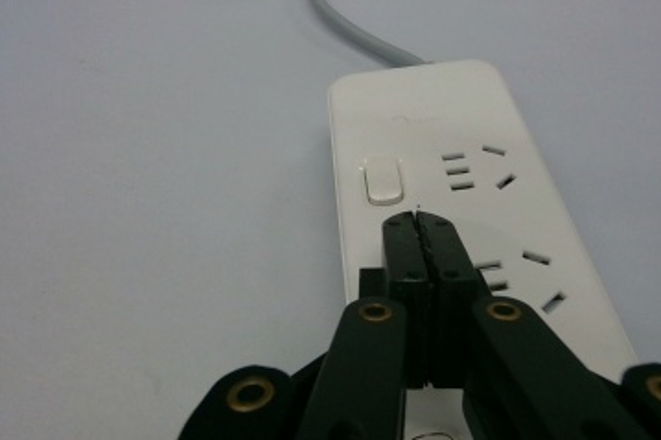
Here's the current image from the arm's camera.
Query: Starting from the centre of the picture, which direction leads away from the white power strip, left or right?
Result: left
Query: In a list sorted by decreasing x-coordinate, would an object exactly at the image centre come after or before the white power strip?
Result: after
